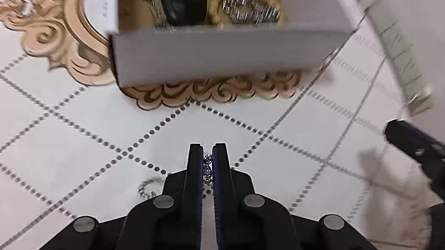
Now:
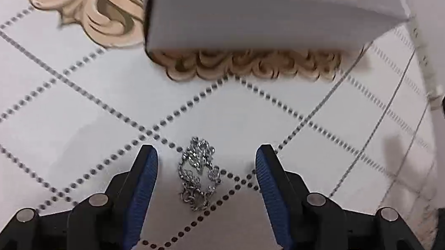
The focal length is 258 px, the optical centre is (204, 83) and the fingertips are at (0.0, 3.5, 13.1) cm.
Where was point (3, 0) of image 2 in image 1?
[1, 48]
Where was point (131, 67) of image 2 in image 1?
[107, 100]
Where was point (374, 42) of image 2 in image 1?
[336, 55]
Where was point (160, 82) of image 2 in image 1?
[132, 111]
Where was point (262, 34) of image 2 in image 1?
[216, 66]
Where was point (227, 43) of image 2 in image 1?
[186, 76]
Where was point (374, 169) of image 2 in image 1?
[344, 174]
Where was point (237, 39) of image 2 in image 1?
[194, 72]
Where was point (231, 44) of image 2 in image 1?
[190, 76]
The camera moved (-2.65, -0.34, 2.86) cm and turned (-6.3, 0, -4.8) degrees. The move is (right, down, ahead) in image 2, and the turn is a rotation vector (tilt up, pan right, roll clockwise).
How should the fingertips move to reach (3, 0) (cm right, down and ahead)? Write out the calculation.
Match in image 1: (1, 48)
Lens distortion: too large to triangulate
Depth ≈ 13.6 cm
Right of the camera ≈ -14.6 cm
Down from the camera ≈ -6.0 cm
Offset = (right, down, depth) - fingertips = (-14.6, -6.0, 13.6) - (0.0, 3.5, 13.1) = (-14.6, -9.5, 0.5) cm
Between the fingers? no
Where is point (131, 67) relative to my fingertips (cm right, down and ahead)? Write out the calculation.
Match in image 1: (107, 100)
Lens distortion: too large to triangulate
Depth ≈ 15.0 cm
Right of the camera ≈ -4.4 cm
Down from the camera ≈ -1.0 cm
Offset = (right, down, depth) - fingertips = (-4.4, -1.0, 15.0) - (0.0, 3.5, 13.1) = (-4.4, -4.5, 1.9) cm
Between the fingers? no
